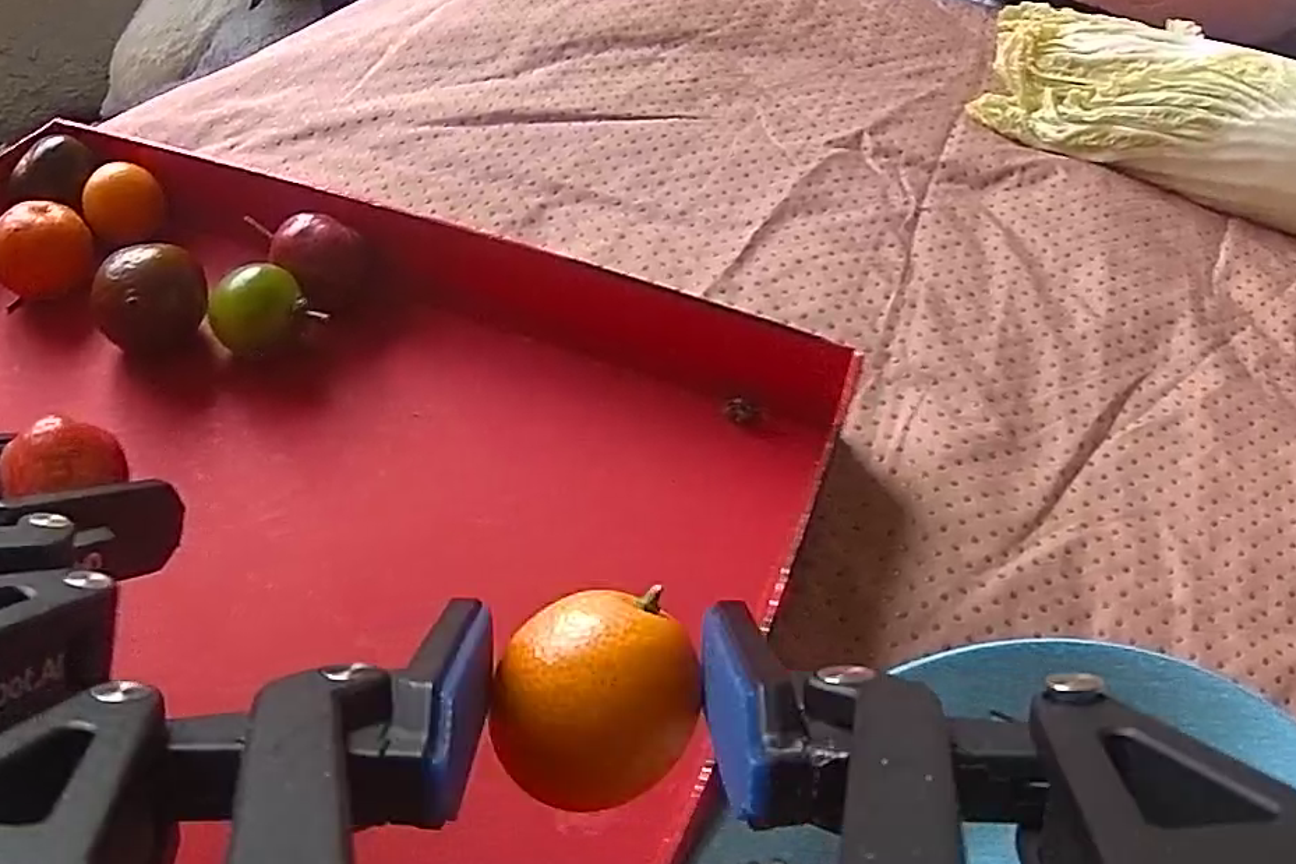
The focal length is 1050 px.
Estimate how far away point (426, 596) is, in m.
0.274
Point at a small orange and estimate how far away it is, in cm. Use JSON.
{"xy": [596, 694], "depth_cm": 13.2}
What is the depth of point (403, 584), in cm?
27.5
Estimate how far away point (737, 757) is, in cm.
10.3
